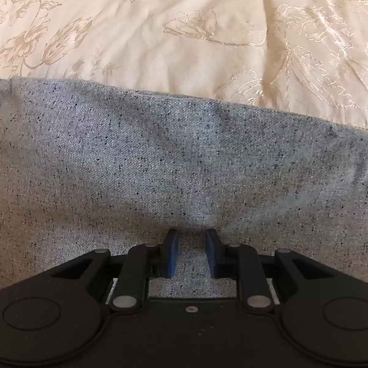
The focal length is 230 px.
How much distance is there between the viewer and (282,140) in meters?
0.132

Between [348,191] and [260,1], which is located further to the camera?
[260,1]

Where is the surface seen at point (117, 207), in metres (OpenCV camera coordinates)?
(-0.045, 0.016, 0.145)

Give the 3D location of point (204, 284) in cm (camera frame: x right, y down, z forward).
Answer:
(1.3, 6.9, 14.3)

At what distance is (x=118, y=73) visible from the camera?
0.542ft

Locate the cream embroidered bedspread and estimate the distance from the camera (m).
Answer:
(190,37), 0.163 m

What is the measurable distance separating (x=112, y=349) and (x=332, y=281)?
7.1cm

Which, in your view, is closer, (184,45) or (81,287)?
(81,287)

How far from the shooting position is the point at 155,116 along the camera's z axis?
139 mm

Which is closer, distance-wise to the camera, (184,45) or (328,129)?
(328,129)

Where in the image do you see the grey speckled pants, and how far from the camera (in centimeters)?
(159, 165), 14.1 centimeters

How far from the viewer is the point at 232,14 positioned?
0.162 meters

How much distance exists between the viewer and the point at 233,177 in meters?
0.137

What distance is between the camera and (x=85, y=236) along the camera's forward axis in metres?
0.148

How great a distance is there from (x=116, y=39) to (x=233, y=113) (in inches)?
5.27

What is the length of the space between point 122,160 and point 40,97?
0.094 meters

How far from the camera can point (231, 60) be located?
157 mm

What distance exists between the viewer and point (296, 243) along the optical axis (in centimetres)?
13.4

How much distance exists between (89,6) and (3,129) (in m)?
0.163
